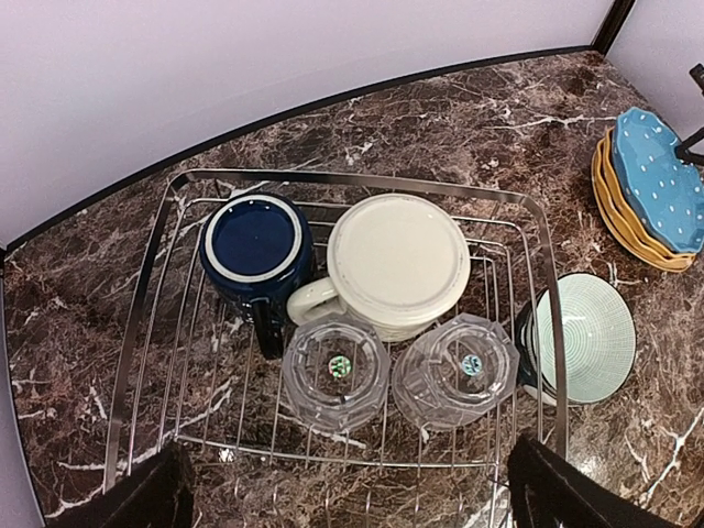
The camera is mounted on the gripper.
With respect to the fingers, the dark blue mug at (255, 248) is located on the left.
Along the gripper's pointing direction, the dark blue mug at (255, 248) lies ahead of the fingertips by 17.9 cm.
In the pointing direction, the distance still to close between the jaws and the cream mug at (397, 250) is 17.8 cm.
